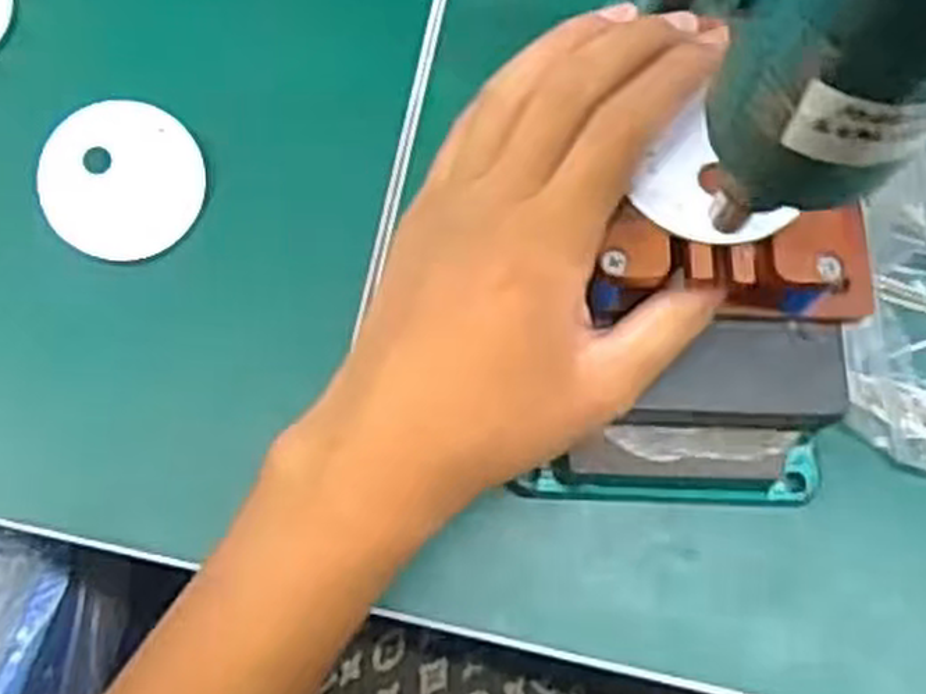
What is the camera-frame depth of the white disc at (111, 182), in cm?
42.3
